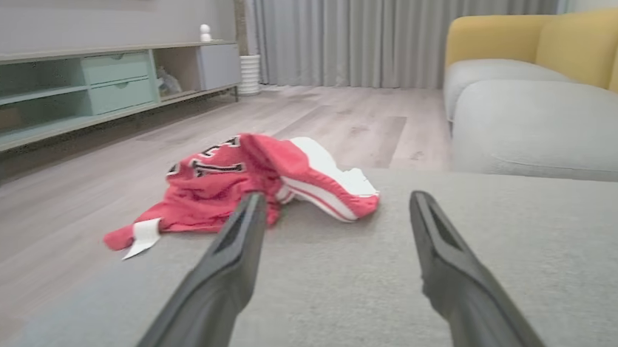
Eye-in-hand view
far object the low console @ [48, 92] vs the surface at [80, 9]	The surface at [80, 9].
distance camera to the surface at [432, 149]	1.77 meters.
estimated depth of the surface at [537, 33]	2.39 meters.
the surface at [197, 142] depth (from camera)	2.01 meters.
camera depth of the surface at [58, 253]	1.05 meters.
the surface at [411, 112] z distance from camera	2.56 meters.
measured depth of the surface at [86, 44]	2.17 meters.
